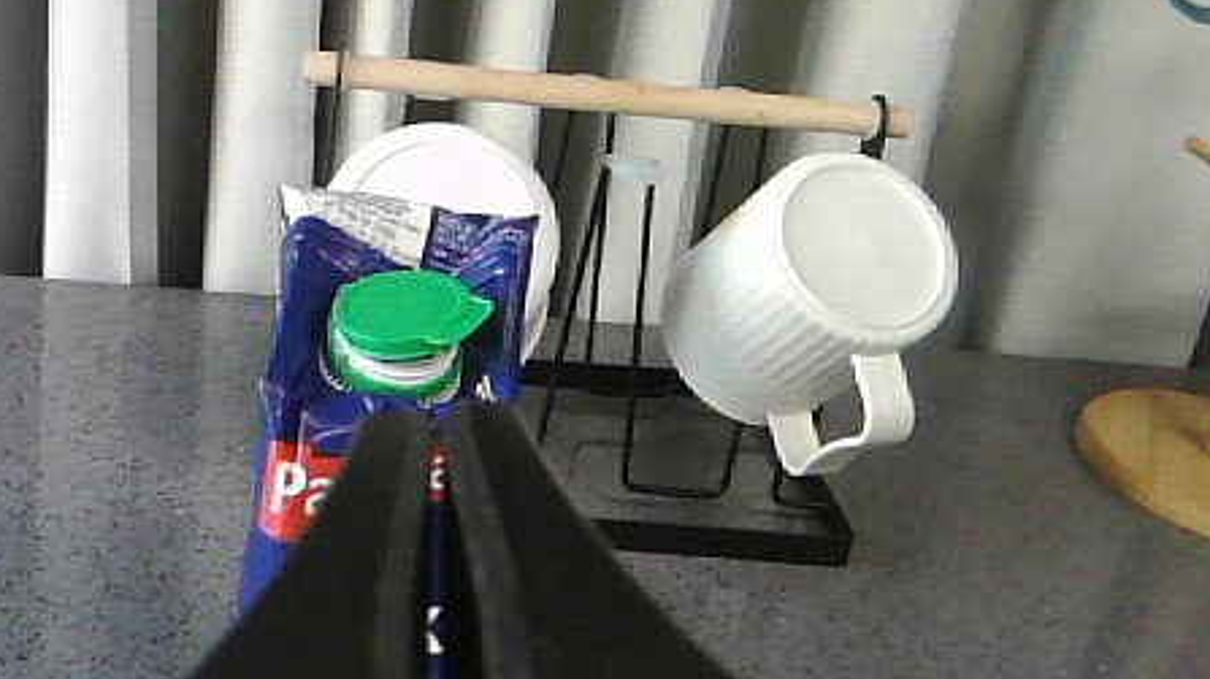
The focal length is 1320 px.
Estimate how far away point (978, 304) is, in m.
0.758
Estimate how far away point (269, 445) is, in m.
0.269
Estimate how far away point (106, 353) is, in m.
0.634
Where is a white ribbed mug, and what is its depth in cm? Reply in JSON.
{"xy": [829, 271], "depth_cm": 46.9}
